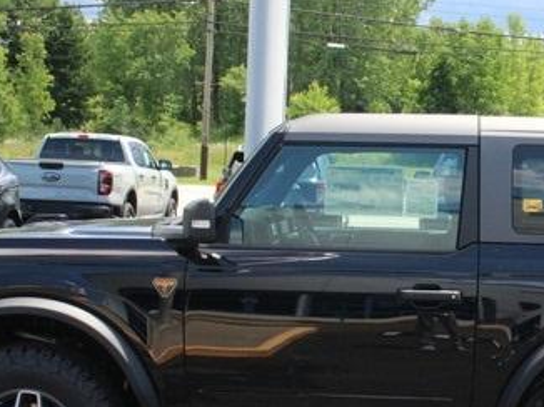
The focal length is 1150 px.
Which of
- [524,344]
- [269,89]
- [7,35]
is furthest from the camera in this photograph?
[7,35]

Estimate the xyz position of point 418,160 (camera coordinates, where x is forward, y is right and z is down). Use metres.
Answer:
(4.93, 0.63, -0.18)

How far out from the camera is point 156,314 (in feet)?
16.2

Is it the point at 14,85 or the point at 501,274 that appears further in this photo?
the point at 14,85

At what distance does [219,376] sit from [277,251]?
0.59 meters

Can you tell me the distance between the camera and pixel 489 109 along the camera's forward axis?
254ft

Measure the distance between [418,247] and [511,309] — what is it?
474 mm

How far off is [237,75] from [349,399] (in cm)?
6923

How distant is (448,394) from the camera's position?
4.74 m

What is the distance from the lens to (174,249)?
5.00 meters

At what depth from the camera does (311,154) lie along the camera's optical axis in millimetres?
5011

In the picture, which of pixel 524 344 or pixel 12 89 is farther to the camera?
pixel 12 89

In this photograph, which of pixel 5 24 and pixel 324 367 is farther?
pixel 5 24

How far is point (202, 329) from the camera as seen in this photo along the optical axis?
490 cm

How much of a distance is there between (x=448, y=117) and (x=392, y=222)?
572 millimetres

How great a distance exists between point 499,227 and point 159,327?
4.94 ft

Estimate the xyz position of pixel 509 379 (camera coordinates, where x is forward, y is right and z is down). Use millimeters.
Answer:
(4689, 984, 728)

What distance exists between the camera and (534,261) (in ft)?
15.5

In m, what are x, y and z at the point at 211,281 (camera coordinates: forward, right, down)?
(4.91, -0.26, 0.33)

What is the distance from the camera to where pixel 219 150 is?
6823 cm

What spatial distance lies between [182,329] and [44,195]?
14884 millimetres

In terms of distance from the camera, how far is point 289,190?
499cm

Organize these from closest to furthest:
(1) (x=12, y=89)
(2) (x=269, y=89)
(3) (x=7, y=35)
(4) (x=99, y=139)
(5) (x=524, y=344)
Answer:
(5) (x=524, y=344), (2) (x=269, y=89), (4) (x=99, y=139), (1) (x=12, y=89), (3) (x=7, y=35)
